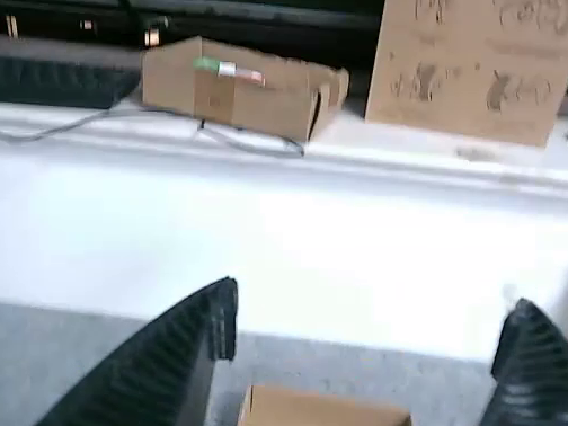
What is the distance between the point at (459,268) and the box at (321,424), measured point to point?
As the crow flies, the point at (459,268) to the box at (321,424) is 227mm.
what is distance of the printed cardboard panel at (490,33) to the camera
In camera coordinates, the printed cardboard panel at (490,33) has a depth of 481mm.
I'm wondering how far the printed cardboard panel at (490,33) is from the point at (404,409).
Taking depth into account, the point at (404,409) and the printed cardboard panel at (490,33) are 365mm apart.
How far away from the viewer does the point at (404,409) sit?
The picture puts the point at (404,409) at a depth of 487mm.
How far away does the box at (321,424) sit from the point where this was shot?
Along the camera's viewing axis, the box at (321,424) is 511mm out.
